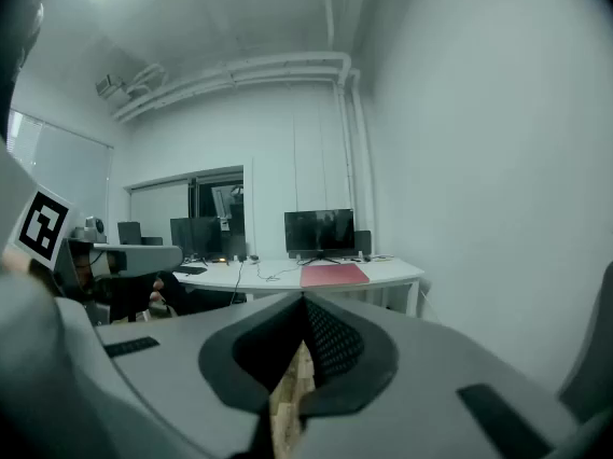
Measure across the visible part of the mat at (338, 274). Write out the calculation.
Physical span: about 44.9 cm
Edge pixels: (300, 277), (363, 273)
Apparent span = sqrt((363 - 300)^2 + (277 - 273)^2) = 63 px
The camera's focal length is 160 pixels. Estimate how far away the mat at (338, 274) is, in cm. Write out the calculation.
Depth = focal length * physical span / apparent span = 160 * 44.9 / 63 = 114.0 cm
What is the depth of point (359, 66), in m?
1.691
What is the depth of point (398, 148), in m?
1.384
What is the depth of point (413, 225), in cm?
125.8
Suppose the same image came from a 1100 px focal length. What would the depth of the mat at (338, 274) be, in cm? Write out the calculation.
Depth = focal length * physical span / apparent span = 1100 * 44.9 / 63 = 784.0 cm
